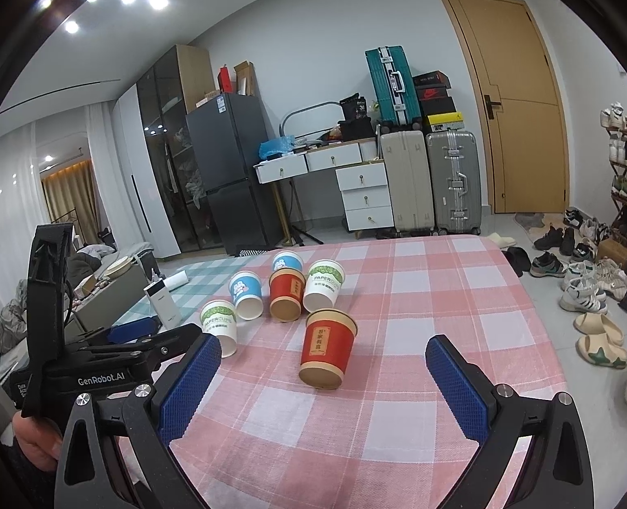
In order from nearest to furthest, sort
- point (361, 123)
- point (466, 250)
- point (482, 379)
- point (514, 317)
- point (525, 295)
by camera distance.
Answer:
point (482, 379) < point (514, 317) < point (525, 295) < point (466, 250) < point (361, 123)

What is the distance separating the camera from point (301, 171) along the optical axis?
1772mm

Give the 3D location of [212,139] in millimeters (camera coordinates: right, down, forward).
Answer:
(-864, -992, 1854)

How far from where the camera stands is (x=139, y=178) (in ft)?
7.732

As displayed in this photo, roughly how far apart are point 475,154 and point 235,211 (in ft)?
6.337

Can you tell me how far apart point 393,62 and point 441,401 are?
6.185 feet

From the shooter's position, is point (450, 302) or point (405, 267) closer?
point (450, 302)

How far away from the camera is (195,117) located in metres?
1.803

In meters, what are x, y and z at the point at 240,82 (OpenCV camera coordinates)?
(-0.745, -1.736, 2.003)

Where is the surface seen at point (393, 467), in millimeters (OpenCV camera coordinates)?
(74, 201, 163)

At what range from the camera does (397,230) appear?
1762 mm

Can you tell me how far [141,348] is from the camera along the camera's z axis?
119 millimetres

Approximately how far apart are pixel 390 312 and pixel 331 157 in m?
1.517

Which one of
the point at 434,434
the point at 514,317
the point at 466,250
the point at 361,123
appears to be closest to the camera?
the point at 434,434

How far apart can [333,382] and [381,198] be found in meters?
1.614

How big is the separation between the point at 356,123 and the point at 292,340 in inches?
64.23

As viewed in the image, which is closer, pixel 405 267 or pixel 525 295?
pixel 525 295

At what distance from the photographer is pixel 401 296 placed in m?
0.420

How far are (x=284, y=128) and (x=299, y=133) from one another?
0.491 ft

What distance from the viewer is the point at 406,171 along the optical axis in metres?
1.552

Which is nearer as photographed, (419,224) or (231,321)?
(231,321)

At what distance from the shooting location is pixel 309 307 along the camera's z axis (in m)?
0.424

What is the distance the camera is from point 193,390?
0.079 m
